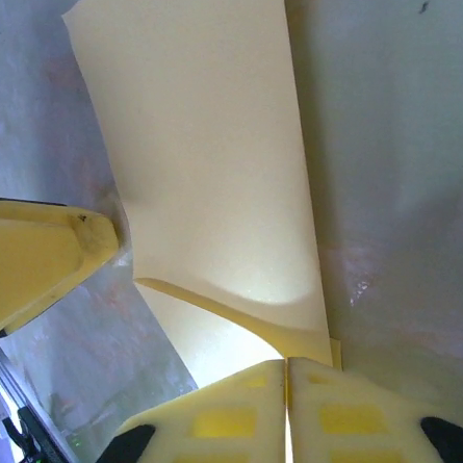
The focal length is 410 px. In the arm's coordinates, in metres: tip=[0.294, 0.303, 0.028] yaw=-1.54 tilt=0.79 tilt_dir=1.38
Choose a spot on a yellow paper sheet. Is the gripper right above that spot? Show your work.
Yellow paper sheet: at (182, 50)
Where the gripper would land: (321, 352)
Gap right in the picture ~ -0.047 m
Gap up in the picture ~ 0.075 m
Picture right, in the arm's axes = (cos(yaw), sin(yaw)) = (cos(-1.54), sin(-1.54)) = (0.031, -1.000)
Picture up, in the arm's axes = (-sin(yaw), cos(yaw)) = (1.000, 0.031)
Move = gap right * picture right + gap up * picture up = -0.047 * (0.031, -1.000) + 0.075 * (1.000, 0.031) = (0.074, 0.049) m
New position = tip + move = (0.294, 0.303) + (0.074, 0.049) = (0.368, 0.352) m
Length of the move = sqrt(0.074**2 + 0.049**2) = 0.089 m
Lined up (within 0.02 m)? 0.089 >= 0.02, so no
